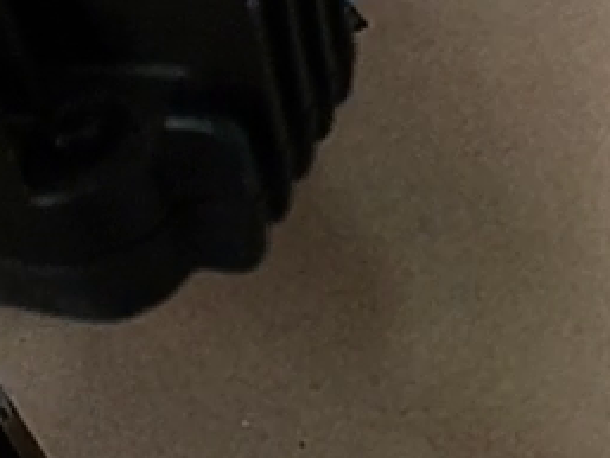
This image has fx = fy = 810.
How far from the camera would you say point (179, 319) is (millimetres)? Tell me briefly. The depth of point (179, 319) is 98 millimetres.
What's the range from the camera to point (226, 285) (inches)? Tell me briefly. Point (226, 285) appears at a camera distance of 4 inches.
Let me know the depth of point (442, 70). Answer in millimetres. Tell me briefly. The estimated depth of point (442, 70) from the camera is 98 millimetres.
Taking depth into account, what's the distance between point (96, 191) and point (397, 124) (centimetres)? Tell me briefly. The real-world distance between point (96, 191) and point (397, 124) is approximately 6 centimetres.
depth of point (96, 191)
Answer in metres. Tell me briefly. The distance between the lens and point (96, 191) is 0.04 metres.
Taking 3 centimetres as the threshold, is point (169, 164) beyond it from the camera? Yes
